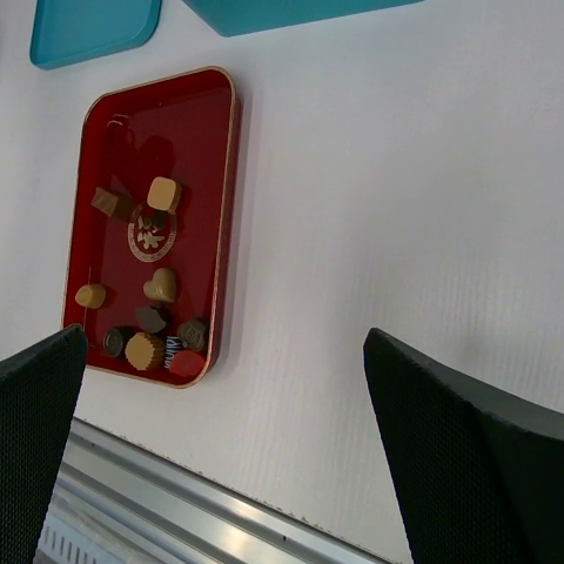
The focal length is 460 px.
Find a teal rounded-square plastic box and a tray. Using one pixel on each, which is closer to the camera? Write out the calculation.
Teal rounded-square plastic box: pixel (244, 22), depth ≈ 33.4 cm
Tray: pixel (172, 128), depth ≈ 38.4 cm
Depths: 33.4 < 38.4
Closer: teal rounded-square plastic box
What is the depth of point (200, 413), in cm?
34.3
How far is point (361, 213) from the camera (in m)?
0.288
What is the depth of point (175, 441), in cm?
35.3
